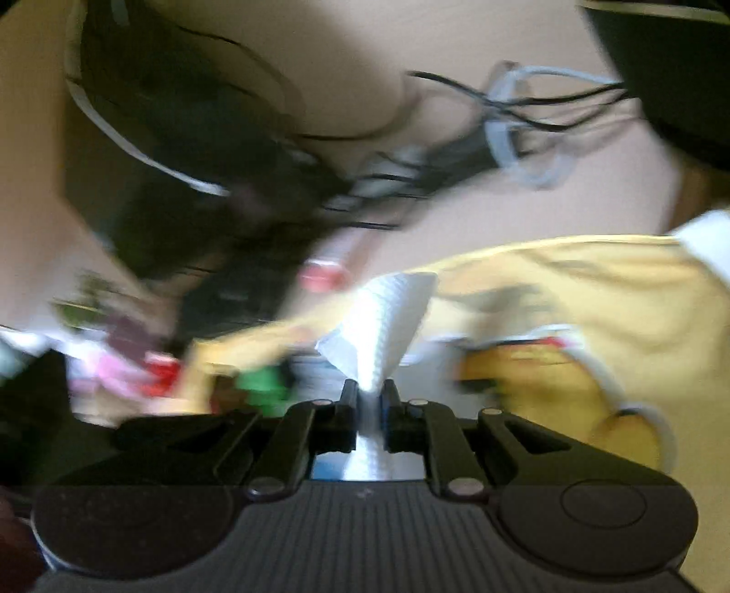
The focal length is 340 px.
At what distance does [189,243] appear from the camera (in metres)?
0.49

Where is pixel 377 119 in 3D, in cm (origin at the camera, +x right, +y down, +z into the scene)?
(1.6, -24.1, 38.7)

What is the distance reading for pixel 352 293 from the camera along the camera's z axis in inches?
12.80

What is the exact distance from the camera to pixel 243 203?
364mm

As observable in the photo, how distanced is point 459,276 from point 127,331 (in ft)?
2.38

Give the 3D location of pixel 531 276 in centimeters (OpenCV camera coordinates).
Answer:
(11.4, -2.2, 21.2)

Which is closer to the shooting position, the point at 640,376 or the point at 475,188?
the point at 640,376

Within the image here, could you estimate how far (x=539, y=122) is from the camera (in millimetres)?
210

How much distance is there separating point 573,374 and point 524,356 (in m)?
0.03

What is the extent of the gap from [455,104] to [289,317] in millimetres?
322

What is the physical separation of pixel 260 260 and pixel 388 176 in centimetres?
19.7

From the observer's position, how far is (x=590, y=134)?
24.7 centimetres

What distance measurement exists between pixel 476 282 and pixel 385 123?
0.882ft

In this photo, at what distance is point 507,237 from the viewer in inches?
10.06

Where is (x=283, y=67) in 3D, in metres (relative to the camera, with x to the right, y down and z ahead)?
(-0.104, -0.308, 0.346)

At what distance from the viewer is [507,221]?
0.870 ft

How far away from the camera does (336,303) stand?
33.3 cm

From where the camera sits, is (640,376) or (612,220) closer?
(640,376)

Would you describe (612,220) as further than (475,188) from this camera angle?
No

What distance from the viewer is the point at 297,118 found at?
0.41 meters

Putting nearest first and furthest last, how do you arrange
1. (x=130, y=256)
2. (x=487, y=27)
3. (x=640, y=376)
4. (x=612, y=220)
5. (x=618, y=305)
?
(x=640, y=376) → (x=618, y=305) → (x=612, y=220) → (x=487, y=27) → (x=130, y=256)

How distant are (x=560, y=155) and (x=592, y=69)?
0.389ft

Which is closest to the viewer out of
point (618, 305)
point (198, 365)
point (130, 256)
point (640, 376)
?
point (640, 376)
